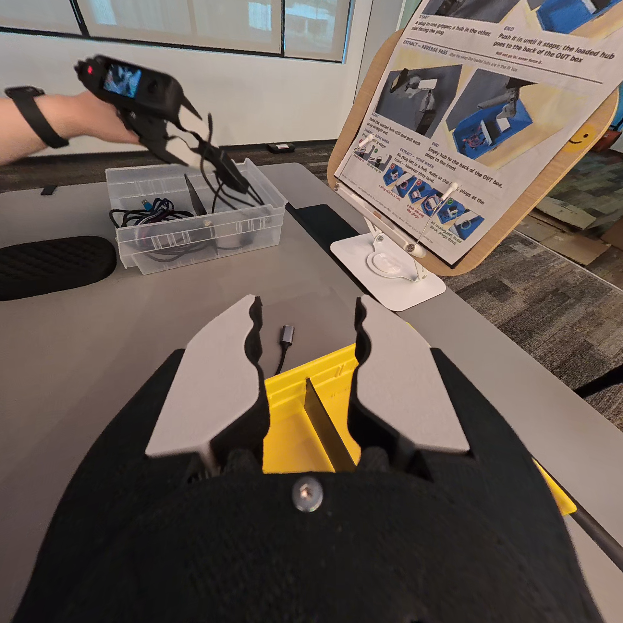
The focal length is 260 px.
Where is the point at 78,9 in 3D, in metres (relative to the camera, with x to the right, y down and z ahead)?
(-1.566, -2.023, 1.753)

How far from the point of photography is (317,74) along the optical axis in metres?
2.71

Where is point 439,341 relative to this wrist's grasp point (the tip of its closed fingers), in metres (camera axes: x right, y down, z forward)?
(0.220, 0.058, 0.303)

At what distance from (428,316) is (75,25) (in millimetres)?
2983

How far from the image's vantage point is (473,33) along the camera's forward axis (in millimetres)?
315

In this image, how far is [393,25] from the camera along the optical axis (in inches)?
95.17

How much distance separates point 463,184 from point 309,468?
395 millimetres

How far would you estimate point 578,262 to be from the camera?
6.835 ft

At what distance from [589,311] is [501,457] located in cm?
239.3

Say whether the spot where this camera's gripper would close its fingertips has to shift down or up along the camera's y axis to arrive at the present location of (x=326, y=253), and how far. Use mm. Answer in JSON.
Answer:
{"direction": "up", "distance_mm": 119}

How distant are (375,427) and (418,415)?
0.01 m

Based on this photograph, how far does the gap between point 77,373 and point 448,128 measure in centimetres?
57.9

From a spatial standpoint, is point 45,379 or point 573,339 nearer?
point 45,379

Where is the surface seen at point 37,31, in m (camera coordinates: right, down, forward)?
(-1.814, -1.851, 1.728)

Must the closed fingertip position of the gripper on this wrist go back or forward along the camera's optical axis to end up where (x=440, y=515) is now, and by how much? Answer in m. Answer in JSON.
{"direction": "back", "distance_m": 0.098}

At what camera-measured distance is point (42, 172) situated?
2014mm

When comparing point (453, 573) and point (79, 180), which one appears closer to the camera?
point (453, 573)

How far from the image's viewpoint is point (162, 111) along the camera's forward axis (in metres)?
0.30

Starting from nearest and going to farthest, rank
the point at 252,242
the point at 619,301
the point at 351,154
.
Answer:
1. the point at 351,154
2. the point at 252,242
3. the point at 619,301

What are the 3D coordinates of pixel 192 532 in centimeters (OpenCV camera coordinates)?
(-2.1, 3.8, 4.5)

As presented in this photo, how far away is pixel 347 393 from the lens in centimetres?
36.6

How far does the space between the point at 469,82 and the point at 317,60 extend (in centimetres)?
326.3

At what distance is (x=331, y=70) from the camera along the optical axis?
107.91 inches

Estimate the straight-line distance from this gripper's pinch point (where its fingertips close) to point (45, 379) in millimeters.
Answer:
395

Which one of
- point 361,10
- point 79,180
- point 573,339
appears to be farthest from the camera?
point 361,10

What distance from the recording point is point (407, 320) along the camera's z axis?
1.543 feet

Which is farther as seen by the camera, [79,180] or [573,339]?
[79,180]
